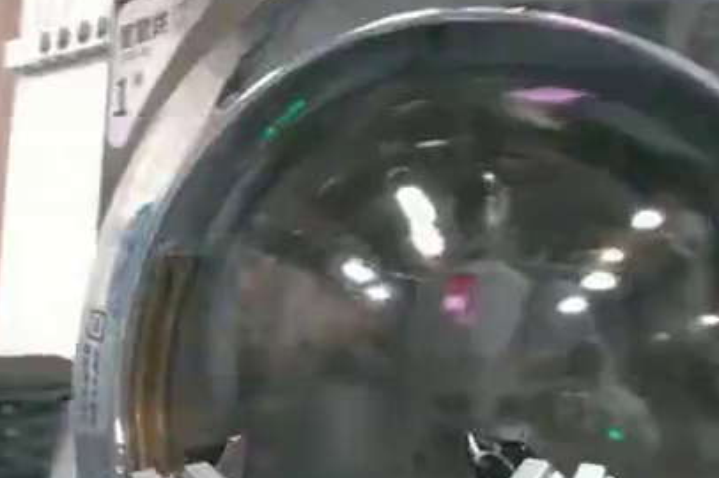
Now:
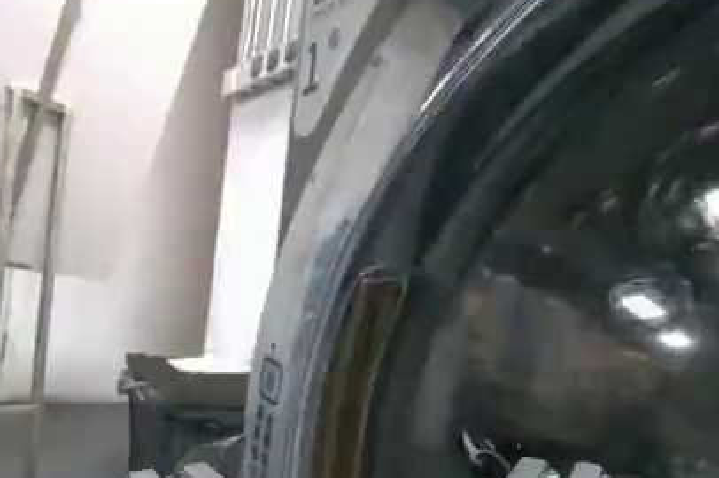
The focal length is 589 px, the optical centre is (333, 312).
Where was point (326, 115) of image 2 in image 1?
[133, 134]
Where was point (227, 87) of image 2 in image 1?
[10, 60]
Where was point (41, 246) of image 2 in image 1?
out of view
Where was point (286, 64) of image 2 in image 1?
[77, 46]
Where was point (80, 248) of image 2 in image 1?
out of view
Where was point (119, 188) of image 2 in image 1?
out of view
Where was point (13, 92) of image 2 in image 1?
out of view
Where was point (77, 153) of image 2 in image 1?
out of view
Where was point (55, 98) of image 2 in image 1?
out of view
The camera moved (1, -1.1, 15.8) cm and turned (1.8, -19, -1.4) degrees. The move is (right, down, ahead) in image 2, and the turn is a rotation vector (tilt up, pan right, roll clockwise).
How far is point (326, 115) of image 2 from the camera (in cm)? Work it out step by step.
Match in image 1: (133, 134)
Lens distortion: small
Without the rotation = (133, 134) rotated by (-1.8, 19, 1.4) degrees = (340, 161)
Disparity in y = 161 - 115 = 46 px
Pixels from centre = 161 - 312 = -151 px
Depth = (focal length * move down - pixels from centre * move ahead) / disparity = (589 * (-1.1) - (-151) * 15.8) / 46 = (-647.9 - (-2385.8)) / 46 = 1737.9 / 46 = 37.8 cm
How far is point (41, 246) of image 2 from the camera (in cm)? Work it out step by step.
Match in image 1: out of view, so can't triangulate
Depth ≈ 139.8 cm
